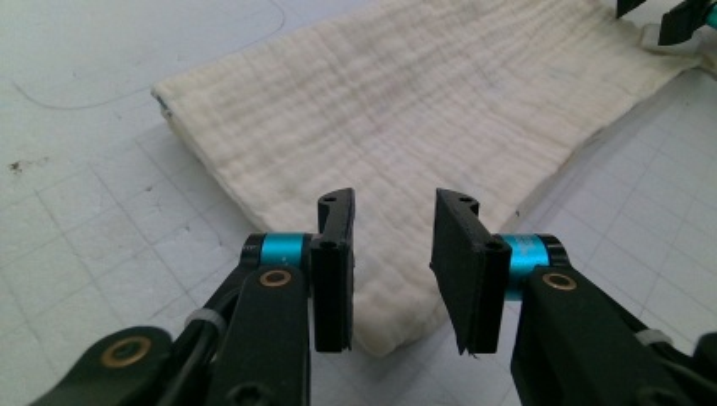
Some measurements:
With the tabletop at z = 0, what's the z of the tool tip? 2.9 cm
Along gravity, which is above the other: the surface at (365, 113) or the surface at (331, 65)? The surface at (331, 65)
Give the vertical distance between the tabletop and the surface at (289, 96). 1.6 cm
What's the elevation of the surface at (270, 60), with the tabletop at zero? 2.6 cm
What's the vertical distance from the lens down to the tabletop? 12.4 cm
